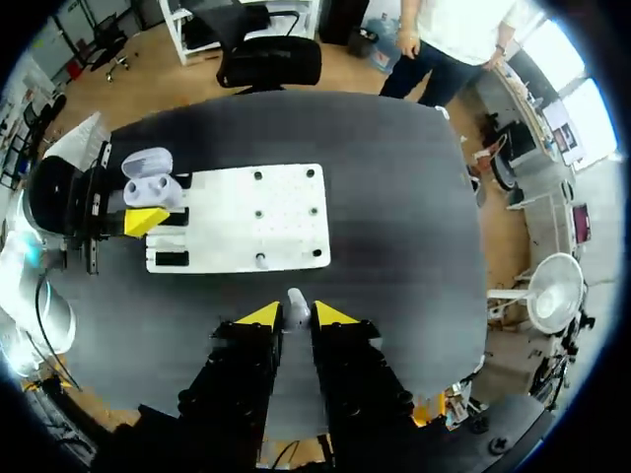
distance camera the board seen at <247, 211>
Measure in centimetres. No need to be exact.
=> 30
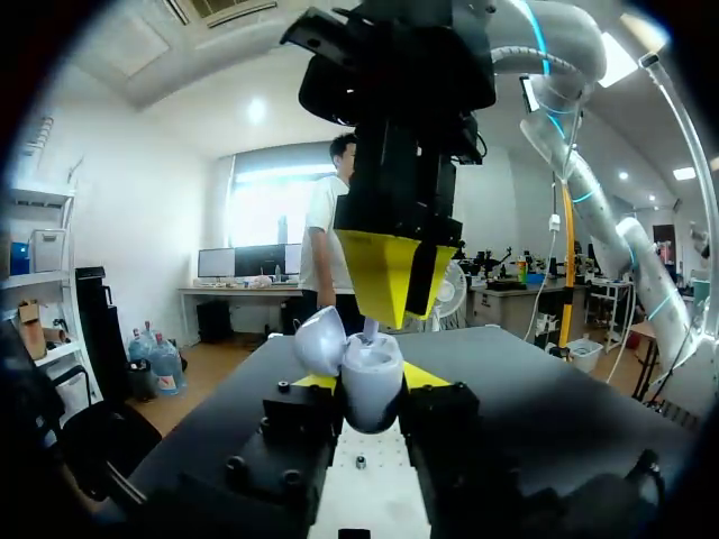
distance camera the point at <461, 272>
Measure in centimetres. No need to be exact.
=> 117
